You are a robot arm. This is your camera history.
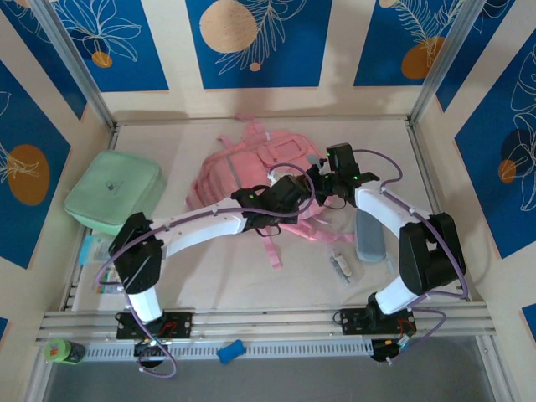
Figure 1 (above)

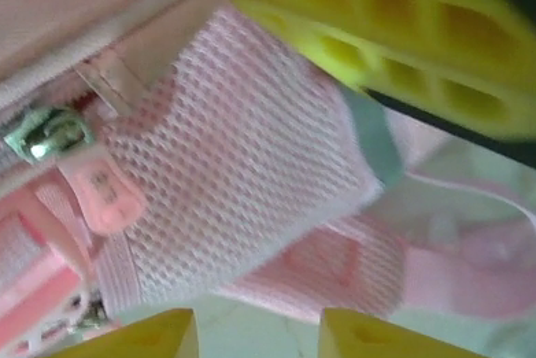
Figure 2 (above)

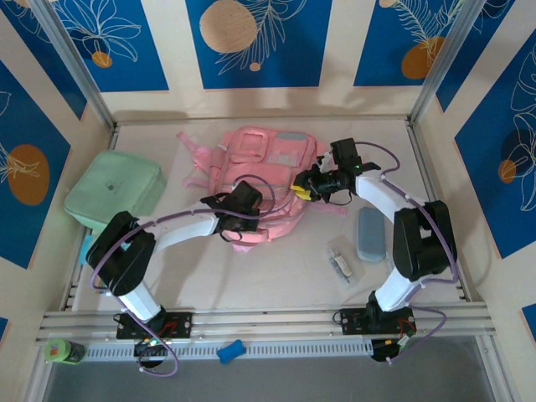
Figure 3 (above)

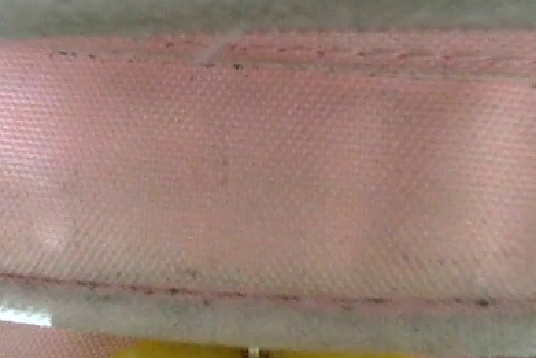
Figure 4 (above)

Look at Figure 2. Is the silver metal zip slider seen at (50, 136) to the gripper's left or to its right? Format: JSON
{"answer": "left"}
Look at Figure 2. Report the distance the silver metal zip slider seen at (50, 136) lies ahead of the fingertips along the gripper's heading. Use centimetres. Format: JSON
{"answer_cm": 2.7}
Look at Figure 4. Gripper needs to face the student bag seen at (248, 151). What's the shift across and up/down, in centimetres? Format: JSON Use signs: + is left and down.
{"left_cm": 0.2, "down_cm": -4.0}
